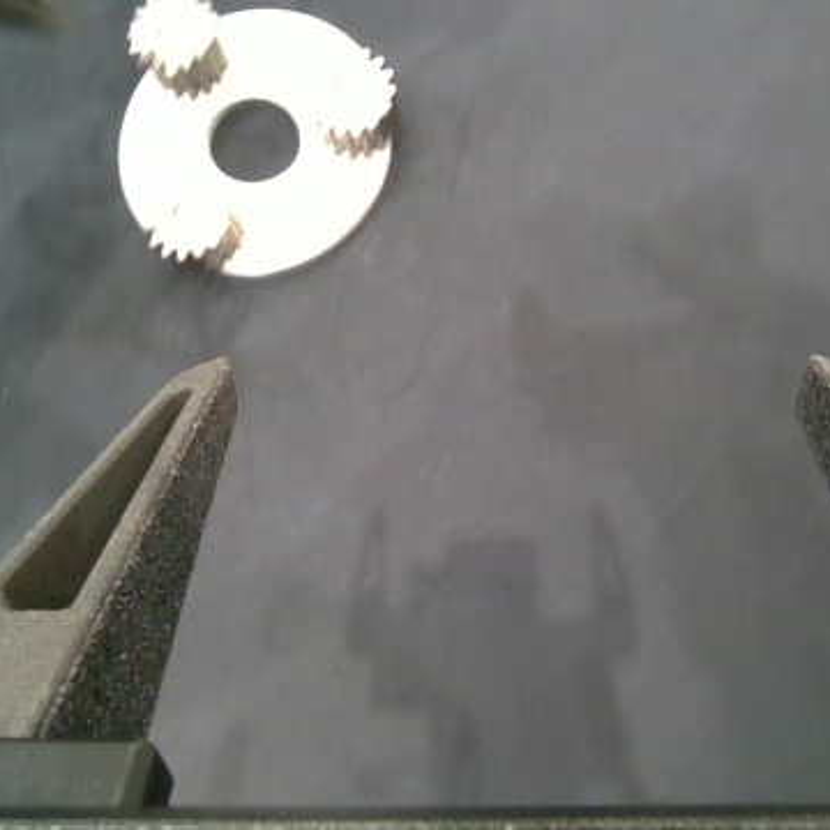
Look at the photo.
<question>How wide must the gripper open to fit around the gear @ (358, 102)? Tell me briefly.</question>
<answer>0.030 meters or so.</answer>
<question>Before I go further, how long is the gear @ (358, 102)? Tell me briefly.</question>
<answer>I'd say 0.052 meters.</answer>
